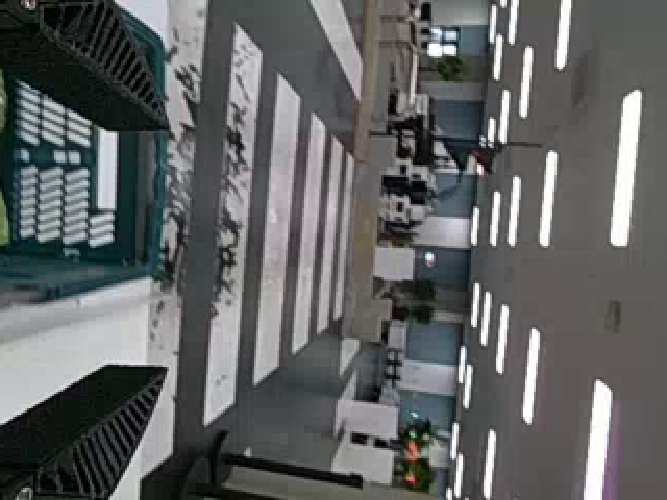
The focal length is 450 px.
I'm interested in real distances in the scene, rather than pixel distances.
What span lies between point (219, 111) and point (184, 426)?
1.662 meters

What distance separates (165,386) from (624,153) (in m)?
3.908

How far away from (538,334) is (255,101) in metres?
4.984

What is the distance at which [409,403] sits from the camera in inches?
565.29

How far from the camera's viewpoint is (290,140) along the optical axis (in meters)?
3.597

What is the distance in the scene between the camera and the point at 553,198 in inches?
234.62

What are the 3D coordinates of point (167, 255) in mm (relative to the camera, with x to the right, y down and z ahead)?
(-748, 23, 2031)

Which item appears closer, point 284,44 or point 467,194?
point 284,44

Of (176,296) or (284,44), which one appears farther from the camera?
(284,44)

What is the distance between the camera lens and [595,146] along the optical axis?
4597mm

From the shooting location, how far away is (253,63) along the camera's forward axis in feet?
9.015

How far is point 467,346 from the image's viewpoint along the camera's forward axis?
43.405 feet

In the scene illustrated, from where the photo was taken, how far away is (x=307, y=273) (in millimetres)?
4502

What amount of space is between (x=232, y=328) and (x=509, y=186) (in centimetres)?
784.2

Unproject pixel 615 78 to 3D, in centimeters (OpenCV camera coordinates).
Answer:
(263.8, -161.2, 420.4)

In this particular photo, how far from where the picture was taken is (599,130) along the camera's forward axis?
4508 millimetres
